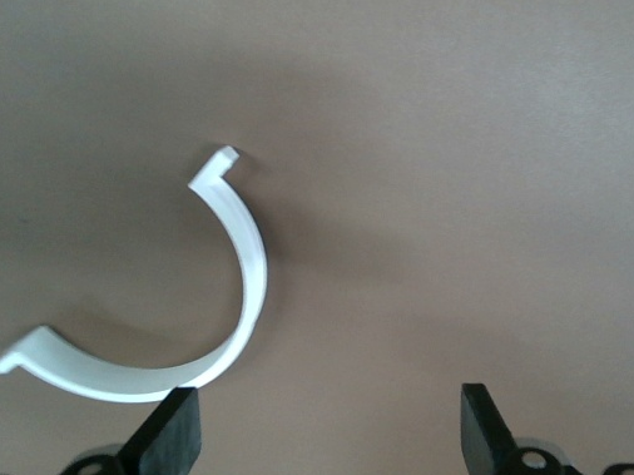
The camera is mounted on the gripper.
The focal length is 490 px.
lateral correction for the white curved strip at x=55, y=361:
left
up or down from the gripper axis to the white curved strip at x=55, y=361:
down
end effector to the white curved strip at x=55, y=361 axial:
12.6 cm
